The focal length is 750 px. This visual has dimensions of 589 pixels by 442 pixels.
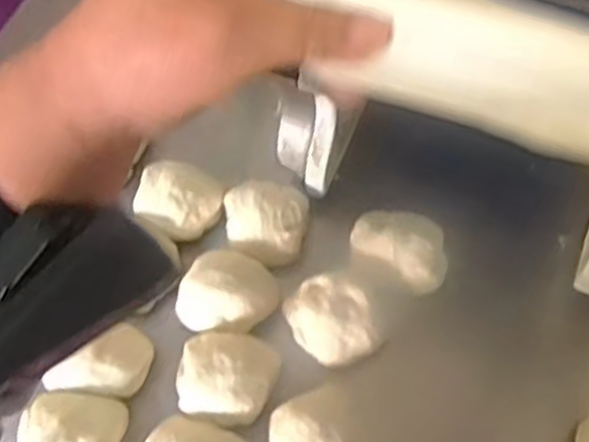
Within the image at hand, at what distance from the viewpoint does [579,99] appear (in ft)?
0.780

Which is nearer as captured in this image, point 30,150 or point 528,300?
point 30,150

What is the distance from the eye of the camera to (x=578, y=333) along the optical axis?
1.928 ft

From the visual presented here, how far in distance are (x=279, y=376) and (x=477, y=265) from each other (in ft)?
0.613

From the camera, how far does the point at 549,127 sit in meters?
0.244

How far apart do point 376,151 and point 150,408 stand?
10.51 inches

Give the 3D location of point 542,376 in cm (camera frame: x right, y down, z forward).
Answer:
(19.5, 12.1, 59.5)

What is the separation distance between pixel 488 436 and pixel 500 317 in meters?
0.094

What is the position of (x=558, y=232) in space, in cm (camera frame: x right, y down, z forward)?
(20.9, 0.8, 59.6)

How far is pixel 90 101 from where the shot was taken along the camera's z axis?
0.807 ft

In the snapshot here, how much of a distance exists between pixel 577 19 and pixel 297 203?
358mm

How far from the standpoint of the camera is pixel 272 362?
539 mm

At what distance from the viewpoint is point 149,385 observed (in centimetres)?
57.1

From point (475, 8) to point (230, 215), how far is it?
1.215 feet

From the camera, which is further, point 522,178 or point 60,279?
point 522,178

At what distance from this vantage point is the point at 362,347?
54.0 centimetres

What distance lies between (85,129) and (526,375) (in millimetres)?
457

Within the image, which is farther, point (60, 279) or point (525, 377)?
point (525, 377)

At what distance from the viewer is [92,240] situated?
255mm

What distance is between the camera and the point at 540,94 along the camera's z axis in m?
0.242

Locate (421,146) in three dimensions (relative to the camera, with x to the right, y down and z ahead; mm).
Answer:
(104, -61, 613)
